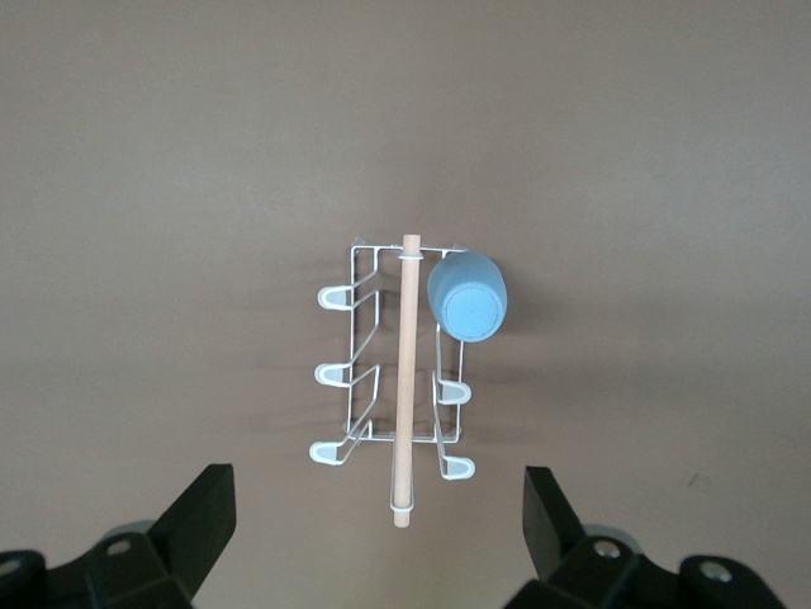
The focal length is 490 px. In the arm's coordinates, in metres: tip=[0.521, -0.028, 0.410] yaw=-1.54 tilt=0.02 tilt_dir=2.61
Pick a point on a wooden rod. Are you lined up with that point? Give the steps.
Wooden rod: pixel (409, 282)
Where the gripper would land: (399, 356)
Error right in the image ≈ 0.010 m
Error up in the image ≈ 0.060 m
Image right, in the arm's axes = (cos(yaw), sin(yaw)) = (cos(-1.54), sin(-1.54)) = (0.031, -1.000)
Image up, in the arm's axes = (-sin(yaw), cos(yaw)) = (1.000, 0.031)
Move = error right × image right + error up × image up = 0.010 × (0.031, -1.000) + 0.060 × (1.000, 0.031) = (0.060, -0.008) m
Goal = tip + move = (0.521, -0.028) + (0.060, -0.008) = (0.581, -0.036) m
Distance to move = √(0.060² + (-0.008)²) = 0.061 m
Lined up (within 0.02 m)? 0.061 ≥ 0.02, so no
